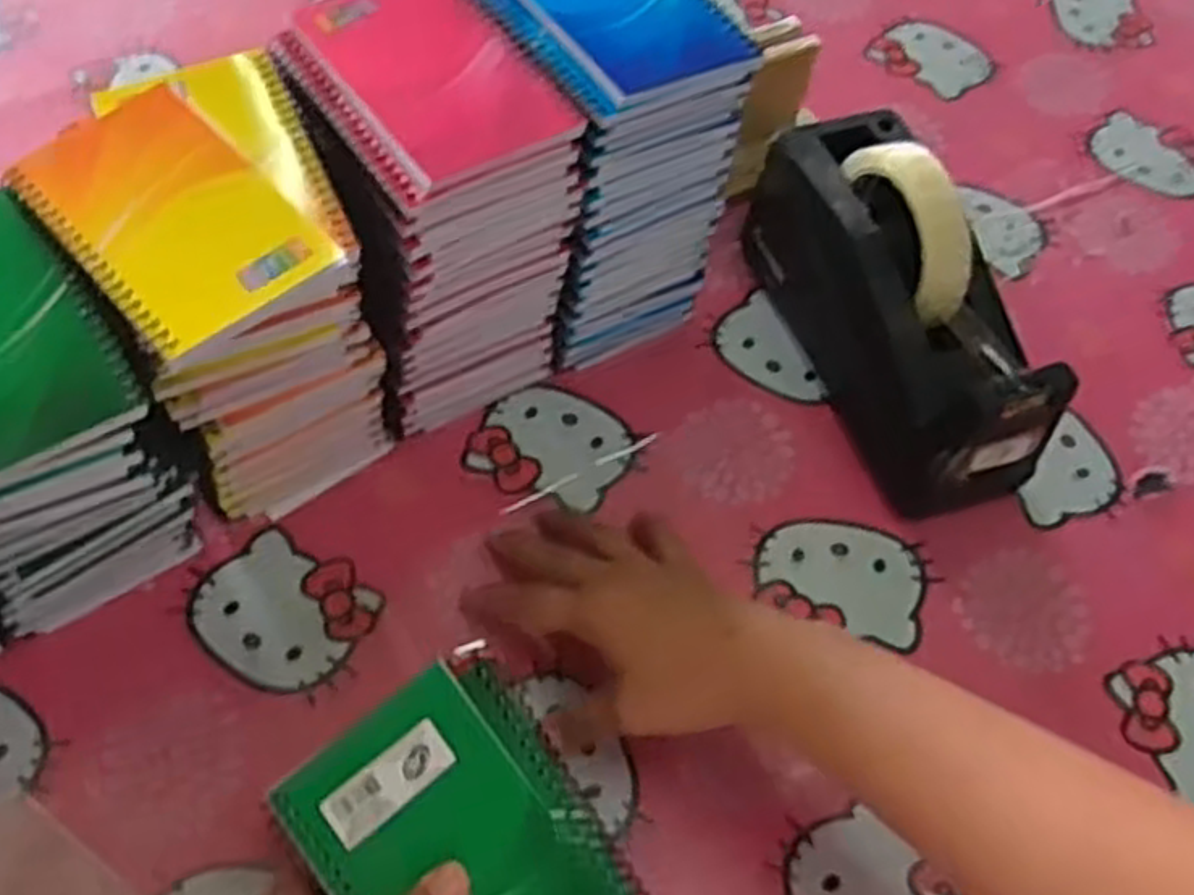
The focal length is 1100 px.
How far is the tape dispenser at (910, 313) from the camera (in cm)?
57.5
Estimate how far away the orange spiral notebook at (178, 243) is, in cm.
44.3
